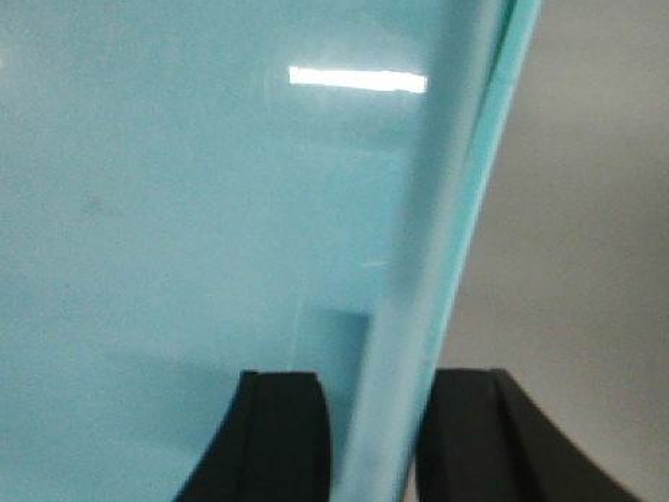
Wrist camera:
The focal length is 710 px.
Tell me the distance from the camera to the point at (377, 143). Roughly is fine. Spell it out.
Twenty centimetres.

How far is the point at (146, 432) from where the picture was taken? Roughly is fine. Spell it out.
Twenty-two centimetres.

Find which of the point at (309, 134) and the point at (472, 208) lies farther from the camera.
The point at (472, 208).

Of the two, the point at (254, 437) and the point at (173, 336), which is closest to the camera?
The point at (254, 437).

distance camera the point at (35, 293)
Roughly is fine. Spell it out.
Twenty-two centimetres.

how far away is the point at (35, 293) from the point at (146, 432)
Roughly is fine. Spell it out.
Five centimetres.

